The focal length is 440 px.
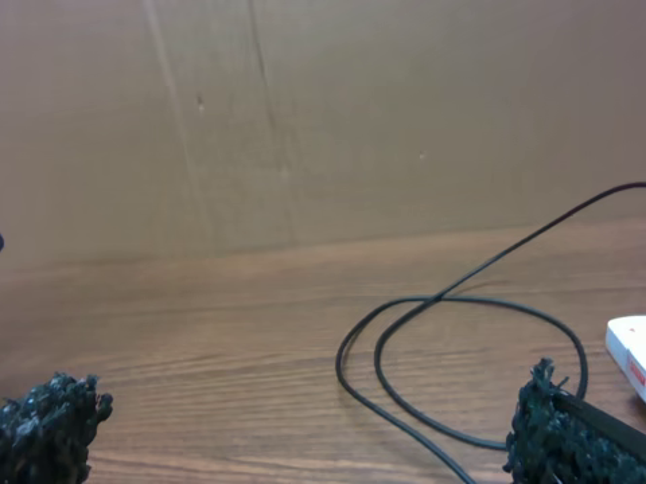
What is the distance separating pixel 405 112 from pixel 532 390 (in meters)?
0.52

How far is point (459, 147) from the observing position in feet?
1.90

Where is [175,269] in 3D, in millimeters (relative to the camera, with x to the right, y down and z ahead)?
(-226, 42, 661)

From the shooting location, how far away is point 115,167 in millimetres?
664

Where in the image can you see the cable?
(462, 299)

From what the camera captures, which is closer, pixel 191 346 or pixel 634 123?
pixel 191 346

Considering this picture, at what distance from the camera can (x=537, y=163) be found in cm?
57.1

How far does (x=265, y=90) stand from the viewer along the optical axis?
0.59 meters

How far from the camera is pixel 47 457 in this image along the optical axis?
7.7cm

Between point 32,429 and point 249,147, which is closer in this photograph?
point 32,429

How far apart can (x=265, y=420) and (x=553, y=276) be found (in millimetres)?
337

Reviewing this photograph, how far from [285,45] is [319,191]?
20.0 centimetres

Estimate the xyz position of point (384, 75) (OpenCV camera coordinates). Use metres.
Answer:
(0.078, -0.212, 0.557)

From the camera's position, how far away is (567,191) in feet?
1.90

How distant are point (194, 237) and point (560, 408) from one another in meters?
0.66

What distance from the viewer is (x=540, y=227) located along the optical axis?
576 mm

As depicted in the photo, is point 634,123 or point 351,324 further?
point 634,123

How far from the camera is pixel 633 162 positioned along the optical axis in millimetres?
553

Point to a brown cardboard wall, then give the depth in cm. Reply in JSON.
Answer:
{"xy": [326, 121], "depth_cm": 59.1}
